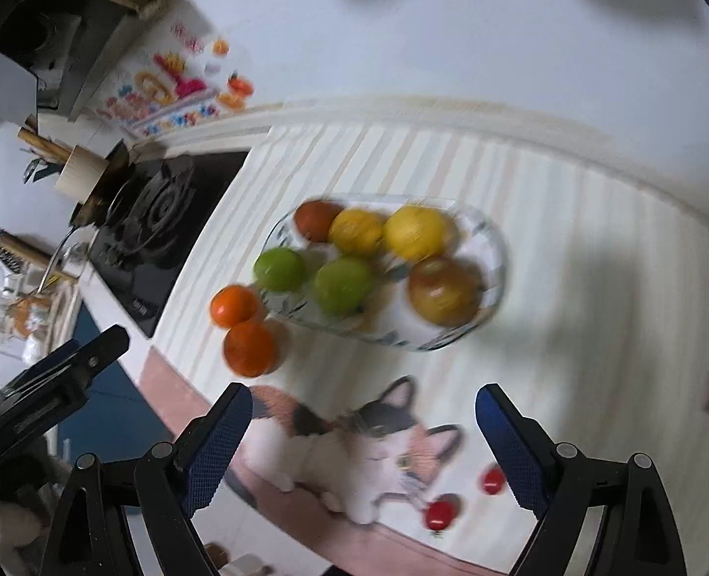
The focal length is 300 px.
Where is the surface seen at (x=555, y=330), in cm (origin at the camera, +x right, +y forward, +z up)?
(19.5, 24.7, -3.9)

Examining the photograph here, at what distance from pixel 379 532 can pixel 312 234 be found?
326 mm

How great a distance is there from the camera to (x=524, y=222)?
0.296 meters

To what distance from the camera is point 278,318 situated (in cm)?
36.5

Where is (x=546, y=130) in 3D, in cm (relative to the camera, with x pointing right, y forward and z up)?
(23.4, 28.5, 19.9)

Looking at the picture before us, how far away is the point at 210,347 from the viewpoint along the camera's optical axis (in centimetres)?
39.2

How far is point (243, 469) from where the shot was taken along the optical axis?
12.17 inches

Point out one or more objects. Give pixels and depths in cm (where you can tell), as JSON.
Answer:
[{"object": "paper roll", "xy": [82, 172]}, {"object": "clear glass plate", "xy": [492, 243]}, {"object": "black stove", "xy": [163, 223], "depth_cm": 46.5}, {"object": "printed cat", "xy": [365, 462], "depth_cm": 26.8}]

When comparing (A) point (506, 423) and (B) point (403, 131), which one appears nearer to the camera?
(A) point (506, 423)

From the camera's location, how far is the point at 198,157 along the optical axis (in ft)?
2.004

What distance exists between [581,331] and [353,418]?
0.248 metres

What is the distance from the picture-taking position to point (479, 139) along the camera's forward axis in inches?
13.94

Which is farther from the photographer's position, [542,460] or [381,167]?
[381,167]

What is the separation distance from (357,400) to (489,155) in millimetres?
336

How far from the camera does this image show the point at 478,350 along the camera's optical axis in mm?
270

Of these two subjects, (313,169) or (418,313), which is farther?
(313,169)

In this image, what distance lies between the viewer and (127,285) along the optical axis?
1.799 ft

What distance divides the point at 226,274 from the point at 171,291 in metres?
0.145
